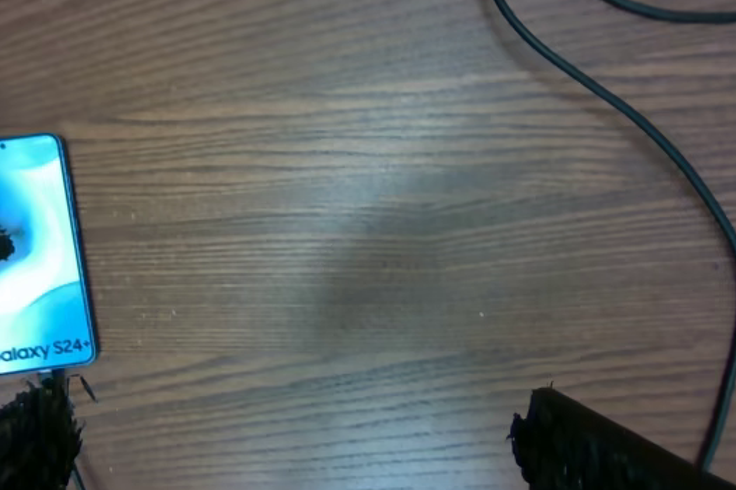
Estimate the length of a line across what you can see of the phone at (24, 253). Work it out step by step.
Real span ~ 15.8 cm
Opposite edges: (3, 138), (45, 368)
Span in pixels = sqrt((45 - 3)**2 + (368 - 138)**2) = 234 px
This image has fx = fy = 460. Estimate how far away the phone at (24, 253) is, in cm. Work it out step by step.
Distance = focal length * real span / span in pixels = 460 * 15.8 / 234 = 31.1 cm
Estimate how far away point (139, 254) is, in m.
0.304
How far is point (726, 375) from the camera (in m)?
0.252
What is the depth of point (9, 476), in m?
0.074
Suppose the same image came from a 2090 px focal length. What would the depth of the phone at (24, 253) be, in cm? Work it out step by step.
Distance = focal length * real span / span in pixels = 2090 * 15.8 / 234 = 141.1 cm
